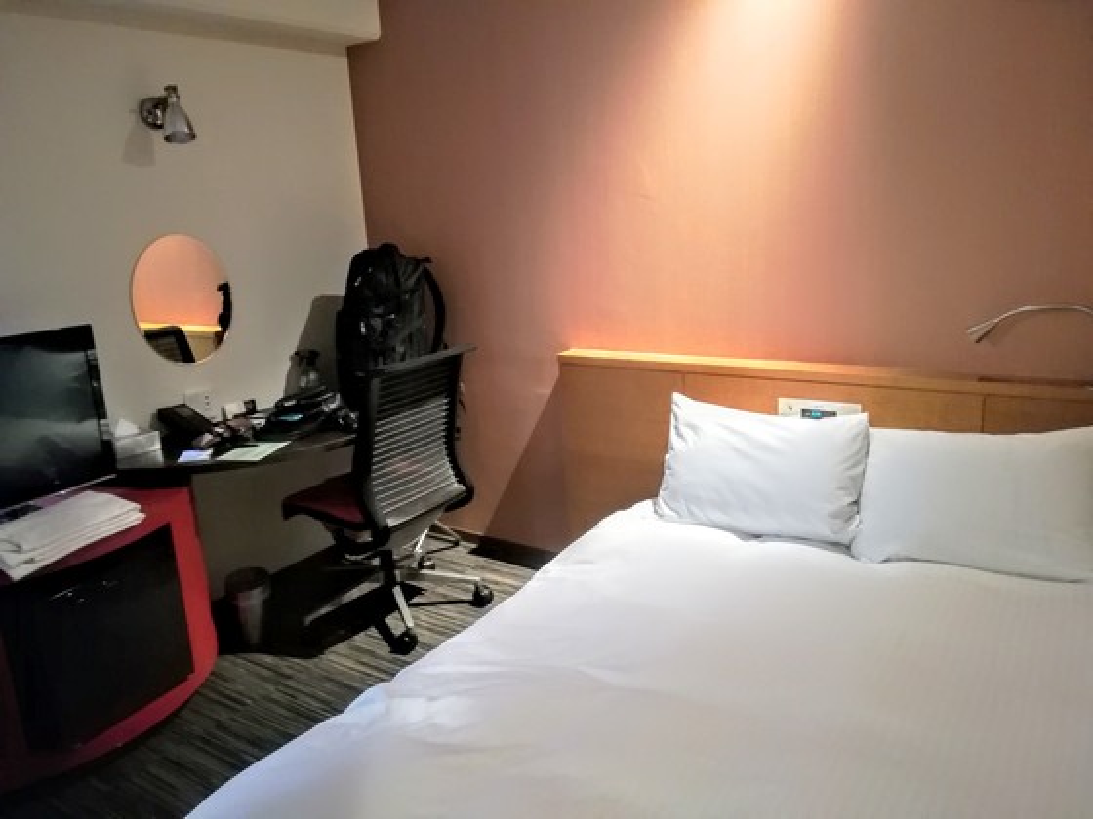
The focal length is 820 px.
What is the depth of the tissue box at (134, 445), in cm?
269.3
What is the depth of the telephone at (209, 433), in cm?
281.9
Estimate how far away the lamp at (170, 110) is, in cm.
266.8
